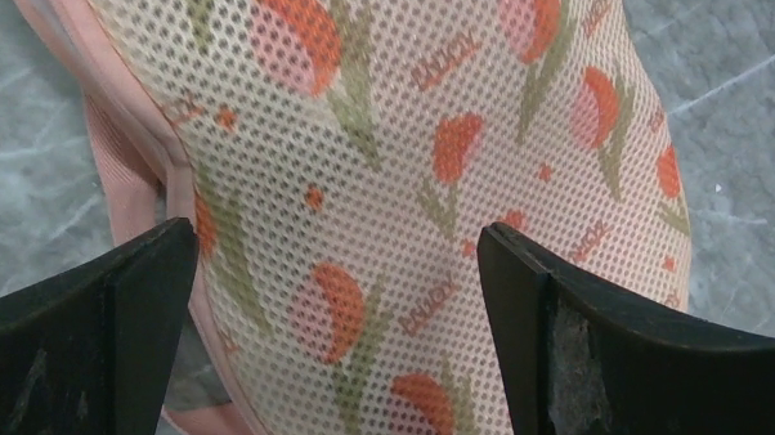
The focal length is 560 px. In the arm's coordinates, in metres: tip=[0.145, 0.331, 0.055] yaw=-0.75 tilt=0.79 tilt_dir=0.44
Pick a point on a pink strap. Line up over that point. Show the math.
Pink strap: pixel (213, 426)
Spot straight below the gripper: (333, 234)
Error right in the image ≈ -0.030 m
Error up in the image ≈ -0.078 m
Image right, in the arm's axes = (cos(yaw), sin(yaw)) = (cos(-0.75), sin(-0.75)) = (0.732, -0.682)
Image up, in the arm's axes = (-sin(yaw), cos(yaw)) = (0.682, 0.732)
Move = error right × image right + error up × image up = -0.030 × (0.732, -0.682) + (-0.078) × (0.682, 0.732) = (-0.075, -0.037) m
Goal = tip + move = (0.145, 0.331) + (-0.075, -0.037) = (0.070, 0.294) m
Length of the move = √((-0.075)² + (-0.037)²) = 0.084 m
Lined up to begin with (within 0.02 m)? 0.084 ≥ 0.02, so no
